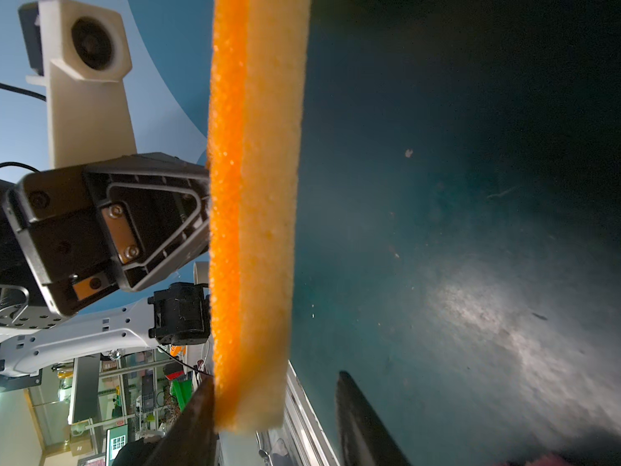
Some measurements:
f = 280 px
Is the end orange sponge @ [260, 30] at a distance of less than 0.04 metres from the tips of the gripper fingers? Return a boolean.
False
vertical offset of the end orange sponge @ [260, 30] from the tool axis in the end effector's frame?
Up by 0.098 metres
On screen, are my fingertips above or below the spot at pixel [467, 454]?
Above
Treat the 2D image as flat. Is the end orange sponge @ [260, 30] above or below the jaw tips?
Above
